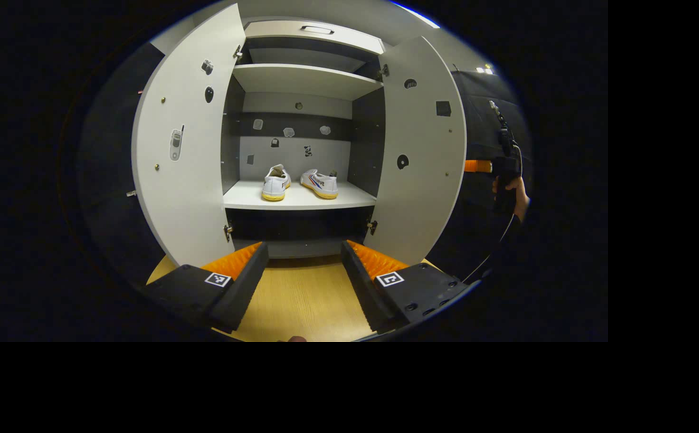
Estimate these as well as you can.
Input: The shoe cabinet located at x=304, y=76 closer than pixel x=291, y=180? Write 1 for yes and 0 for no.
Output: 1
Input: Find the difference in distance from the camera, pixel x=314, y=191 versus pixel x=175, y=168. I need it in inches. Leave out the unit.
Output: 13.1
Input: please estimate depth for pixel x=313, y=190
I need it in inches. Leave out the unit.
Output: 20.0
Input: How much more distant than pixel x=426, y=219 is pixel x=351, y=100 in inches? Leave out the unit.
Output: 15.4
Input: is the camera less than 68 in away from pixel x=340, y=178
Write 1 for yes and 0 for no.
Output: 1
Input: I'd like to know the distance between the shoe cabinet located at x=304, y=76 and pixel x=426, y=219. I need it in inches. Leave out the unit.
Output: 22.7
